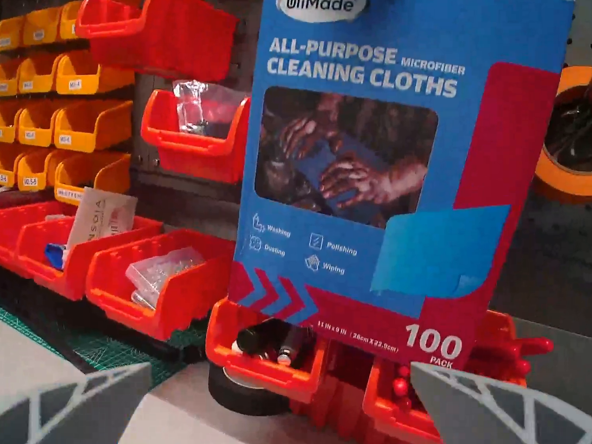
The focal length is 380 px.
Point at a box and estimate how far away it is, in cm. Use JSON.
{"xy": [405, 93], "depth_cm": 21.1}
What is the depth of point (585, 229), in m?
0.34
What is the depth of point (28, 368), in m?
0.43
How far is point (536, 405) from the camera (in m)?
0.07
